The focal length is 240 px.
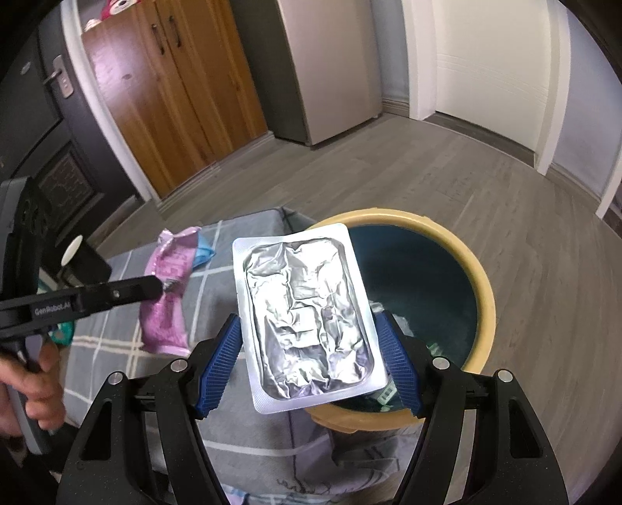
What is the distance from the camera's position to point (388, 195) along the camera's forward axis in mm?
717

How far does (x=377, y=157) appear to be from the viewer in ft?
2.847

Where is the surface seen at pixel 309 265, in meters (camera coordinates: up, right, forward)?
(-0.004, -0.001, 0.127)

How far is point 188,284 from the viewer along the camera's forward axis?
335 millimetres

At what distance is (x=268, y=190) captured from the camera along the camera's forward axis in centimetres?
84.5

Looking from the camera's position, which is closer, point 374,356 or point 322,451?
point 374,356

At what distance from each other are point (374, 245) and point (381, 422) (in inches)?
9.27

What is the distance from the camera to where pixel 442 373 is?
0.212 ft

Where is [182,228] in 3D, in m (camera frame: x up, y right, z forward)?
(0.110, -0.494, 0.821)

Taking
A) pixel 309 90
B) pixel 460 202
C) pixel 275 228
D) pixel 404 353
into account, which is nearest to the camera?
pixel 404 353

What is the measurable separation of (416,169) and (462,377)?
87.7cm

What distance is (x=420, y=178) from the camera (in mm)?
748

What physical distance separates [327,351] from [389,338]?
3.0 centimetres

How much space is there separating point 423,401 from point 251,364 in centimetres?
7.7

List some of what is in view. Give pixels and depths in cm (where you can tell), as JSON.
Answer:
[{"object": "bin", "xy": [486, 307], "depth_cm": 19.3}, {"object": "dark mug", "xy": [84, 258]}, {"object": "flat silver foil blister pack", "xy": [307, 319], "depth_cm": 11.4}]

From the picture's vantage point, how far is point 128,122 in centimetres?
56.8

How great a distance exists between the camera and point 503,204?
608mm

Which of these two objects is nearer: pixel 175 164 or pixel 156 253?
pixel 156 253
